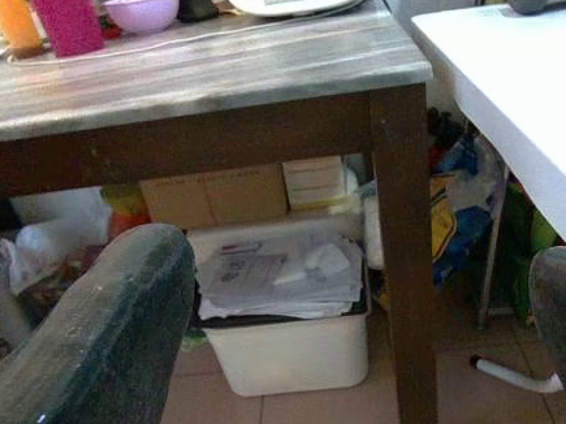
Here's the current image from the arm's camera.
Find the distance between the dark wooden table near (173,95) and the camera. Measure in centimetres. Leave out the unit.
56.0
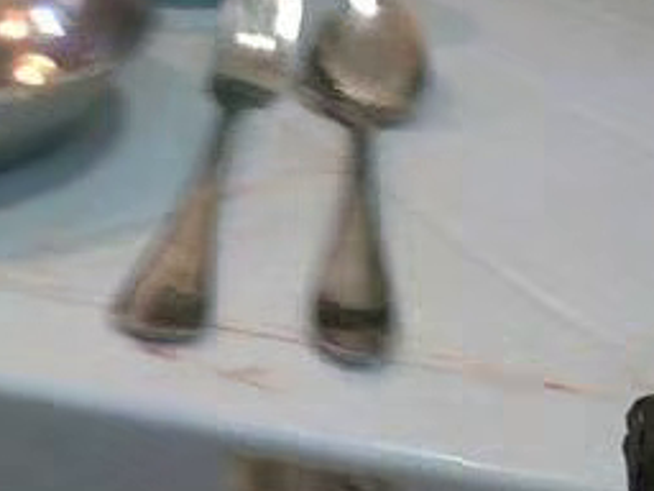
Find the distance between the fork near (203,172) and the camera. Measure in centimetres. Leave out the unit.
27.3
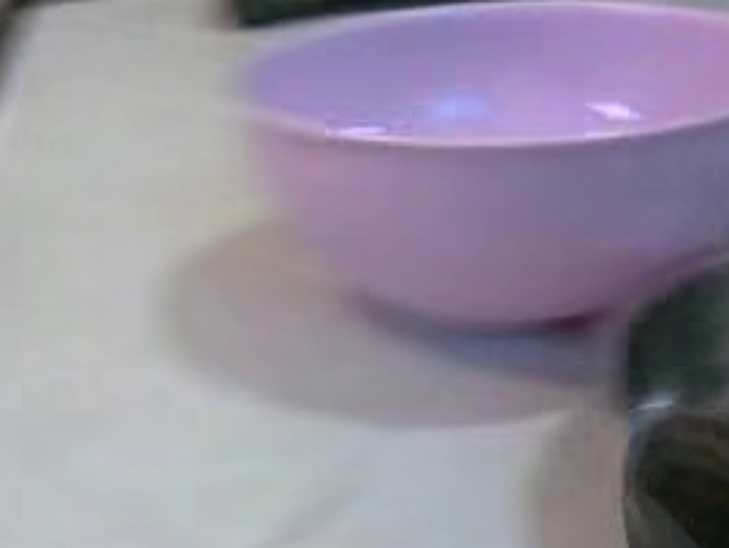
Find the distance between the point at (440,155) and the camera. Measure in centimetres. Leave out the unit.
24.2
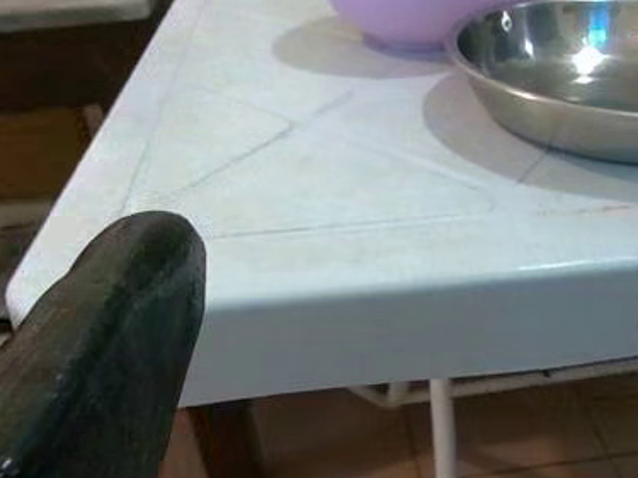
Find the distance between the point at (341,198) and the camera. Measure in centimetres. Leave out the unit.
26.2
